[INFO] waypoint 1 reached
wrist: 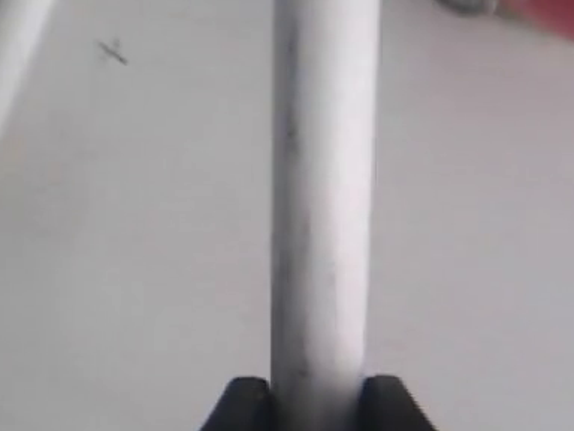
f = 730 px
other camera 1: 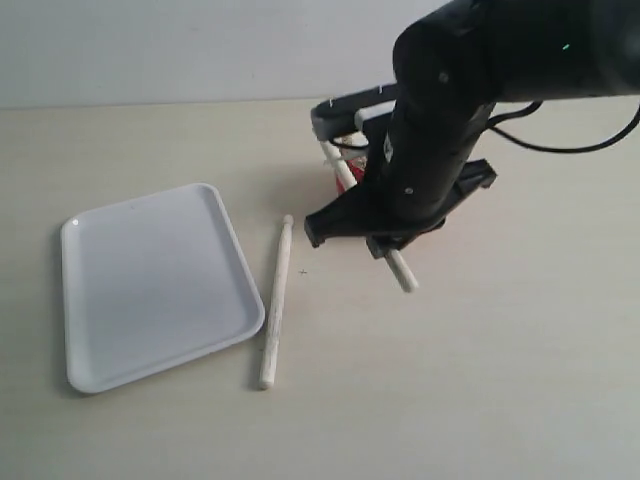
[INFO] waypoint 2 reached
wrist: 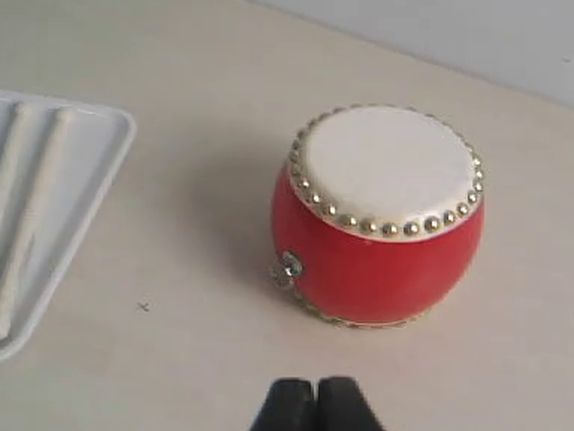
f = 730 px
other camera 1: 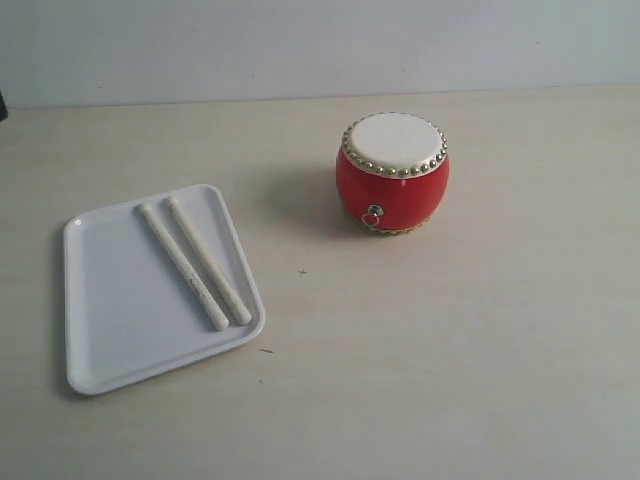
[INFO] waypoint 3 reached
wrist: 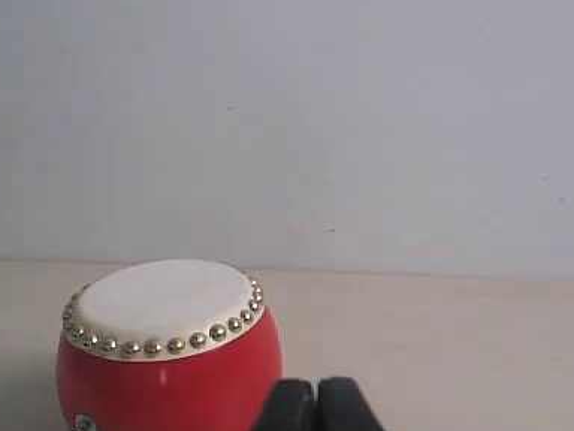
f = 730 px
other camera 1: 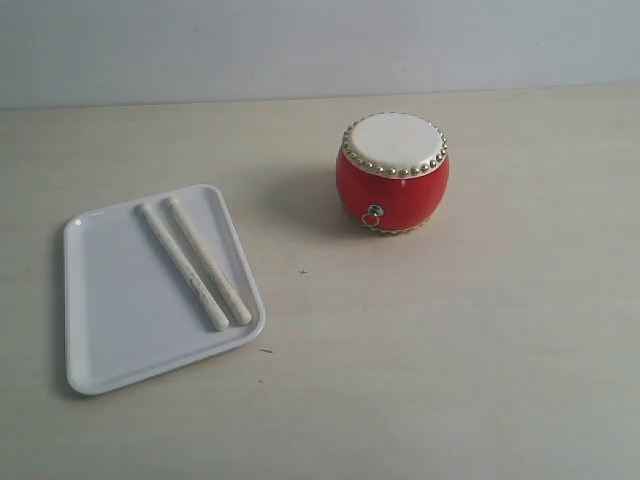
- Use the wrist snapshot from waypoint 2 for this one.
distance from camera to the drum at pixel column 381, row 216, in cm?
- 41.2 cm
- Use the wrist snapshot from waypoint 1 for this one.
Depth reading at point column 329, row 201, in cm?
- 9.7 cm
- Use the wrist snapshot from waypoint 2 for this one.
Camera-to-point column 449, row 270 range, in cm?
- 43.7 cm
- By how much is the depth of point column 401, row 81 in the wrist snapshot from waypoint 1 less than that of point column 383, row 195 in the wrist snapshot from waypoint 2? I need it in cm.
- 20.7 cm
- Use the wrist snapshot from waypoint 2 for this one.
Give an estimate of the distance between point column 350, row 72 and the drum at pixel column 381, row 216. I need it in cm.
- 29.9 cm
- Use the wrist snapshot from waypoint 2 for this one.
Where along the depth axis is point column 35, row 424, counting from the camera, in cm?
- 43.0 cm
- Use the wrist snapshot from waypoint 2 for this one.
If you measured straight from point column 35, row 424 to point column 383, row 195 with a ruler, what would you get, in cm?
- 24.0 cm
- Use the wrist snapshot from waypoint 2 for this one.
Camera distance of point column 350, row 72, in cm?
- 68.0 cm
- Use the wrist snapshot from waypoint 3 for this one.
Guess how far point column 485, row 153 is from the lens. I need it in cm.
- 62.0 cm
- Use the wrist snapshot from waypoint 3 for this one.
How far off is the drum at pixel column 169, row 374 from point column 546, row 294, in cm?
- 37.4 cm
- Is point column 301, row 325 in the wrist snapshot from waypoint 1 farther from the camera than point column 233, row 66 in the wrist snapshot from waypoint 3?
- No
